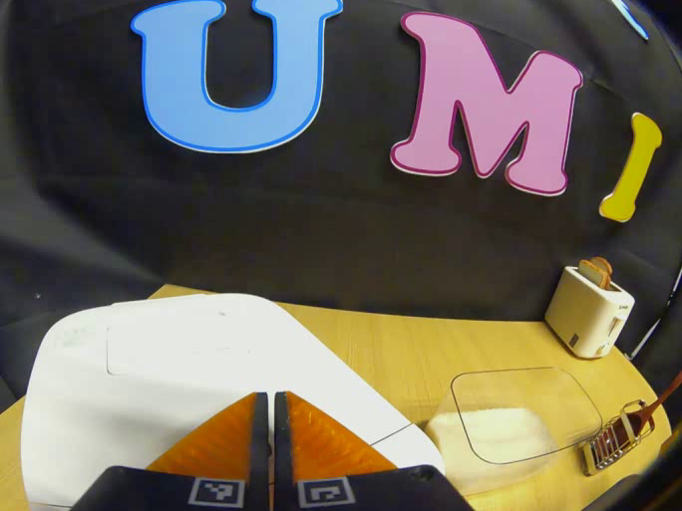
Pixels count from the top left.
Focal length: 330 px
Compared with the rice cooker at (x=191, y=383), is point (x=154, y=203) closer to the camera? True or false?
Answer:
false
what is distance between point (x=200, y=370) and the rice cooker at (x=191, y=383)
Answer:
1.5 cm
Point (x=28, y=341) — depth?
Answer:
44.3 cm
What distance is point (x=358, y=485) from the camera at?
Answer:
6.5 cm
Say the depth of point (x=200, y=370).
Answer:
18.3 cm
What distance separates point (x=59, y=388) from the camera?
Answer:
12.4 cm
